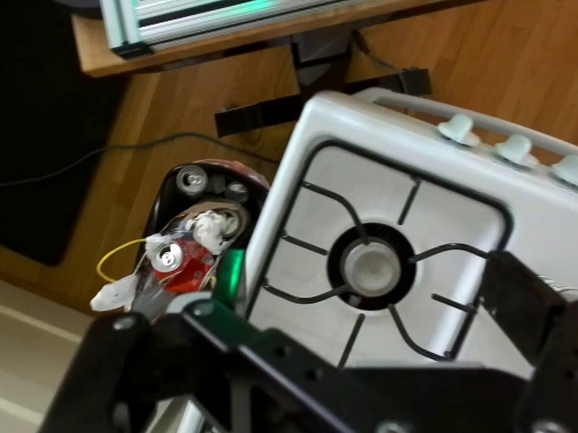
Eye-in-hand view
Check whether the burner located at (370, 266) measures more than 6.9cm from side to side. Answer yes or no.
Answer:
Yes.
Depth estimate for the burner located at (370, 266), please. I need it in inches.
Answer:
19.1in.
